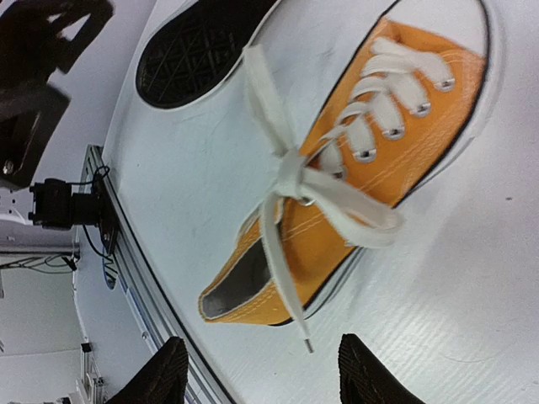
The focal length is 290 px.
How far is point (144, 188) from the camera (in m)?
0.412
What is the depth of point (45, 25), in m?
0.113
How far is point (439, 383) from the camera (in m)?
0.130
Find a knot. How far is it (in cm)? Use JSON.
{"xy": [292, 163], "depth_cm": 12.2}
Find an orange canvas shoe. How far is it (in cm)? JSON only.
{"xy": [410, 100], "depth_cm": 10.9}
